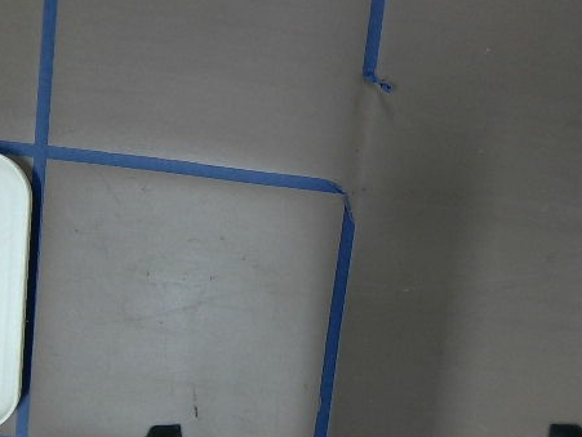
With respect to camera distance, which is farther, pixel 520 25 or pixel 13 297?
pixel 13 297

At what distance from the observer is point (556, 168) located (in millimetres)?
450

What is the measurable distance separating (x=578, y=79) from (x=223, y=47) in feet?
0.88

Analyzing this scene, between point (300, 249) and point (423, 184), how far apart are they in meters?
0.11

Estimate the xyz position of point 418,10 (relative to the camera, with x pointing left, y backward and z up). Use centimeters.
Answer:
(-9.5, -44.1, 15.4)

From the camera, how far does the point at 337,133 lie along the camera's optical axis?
455 mm

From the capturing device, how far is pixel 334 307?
1.549 ft

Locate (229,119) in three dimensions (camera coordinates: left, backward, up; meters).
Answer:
(0.047, -0.458, 0.075)

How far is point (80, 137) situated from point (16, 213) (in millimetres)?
77

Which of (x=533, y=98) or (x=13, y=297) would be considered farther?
(x=13, y=297)

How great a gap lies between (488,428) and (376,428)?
92 millimetres

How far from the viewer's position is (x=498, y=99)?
0.45 metres

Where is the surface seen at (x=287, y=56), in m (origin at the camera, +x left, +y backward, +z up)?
(0.003, -0.449, 0.122)

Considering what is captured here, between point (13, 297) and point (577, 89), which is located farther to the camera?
point (13, 297)

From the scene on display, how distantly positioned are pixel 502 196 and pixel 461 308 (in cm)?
9.4

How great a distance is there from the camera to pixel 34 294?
48.2cm

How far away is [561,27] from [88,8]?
0.35 metres

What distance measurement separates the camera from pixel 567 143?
447 mm

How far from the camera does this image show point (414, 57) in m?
0.45

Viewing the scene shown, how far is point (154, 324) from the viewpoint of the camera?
0.48 metres

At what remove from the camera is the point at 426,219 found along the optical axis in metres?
0.46
